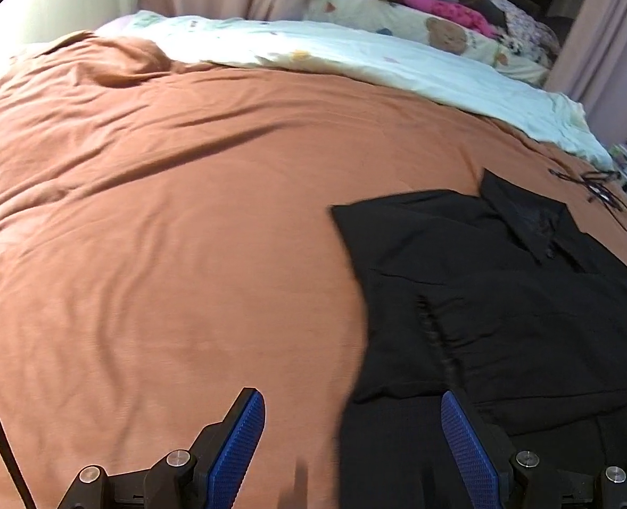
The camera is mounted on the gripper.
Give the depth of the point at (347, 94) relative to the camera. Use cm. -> Around 55.2cm.
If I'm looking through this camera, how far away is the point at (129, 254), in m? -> Around 0.248m.
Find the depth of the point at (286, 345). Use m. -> Around 0.212m.
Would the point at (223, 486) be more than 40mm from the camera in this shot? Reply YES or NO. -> YES.
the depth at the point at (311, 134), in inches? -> Around 16.6in.
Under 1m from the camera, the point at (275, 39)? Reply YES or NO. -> YES.
